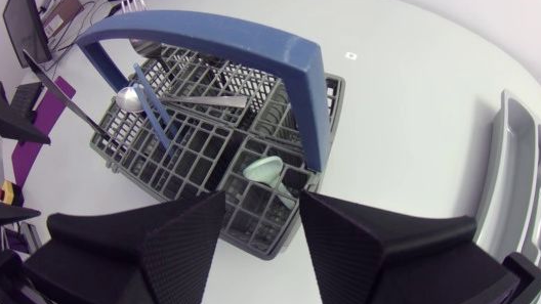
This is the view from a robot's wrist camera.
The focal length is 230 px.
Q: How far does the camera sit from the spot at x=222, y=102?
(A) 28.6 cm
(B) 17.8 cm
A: (B) 17.8 cm
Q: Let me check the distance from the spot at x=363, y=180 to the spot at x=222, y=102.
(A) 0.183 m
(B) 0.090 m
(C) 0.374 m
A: (A) 0.183 m
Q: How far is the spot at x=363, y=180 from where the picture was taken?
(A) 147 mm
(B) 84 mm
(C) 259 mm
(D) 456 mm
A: (C) 259 mm
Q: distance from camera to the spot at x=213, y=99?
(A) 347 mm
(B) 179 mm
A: (B) 179 mm
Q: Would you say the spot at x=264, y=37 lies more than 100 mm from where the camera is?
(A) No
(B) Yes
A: (A) No
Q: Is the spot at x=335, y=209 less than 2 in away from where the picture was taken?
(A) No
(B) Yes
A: (A) No
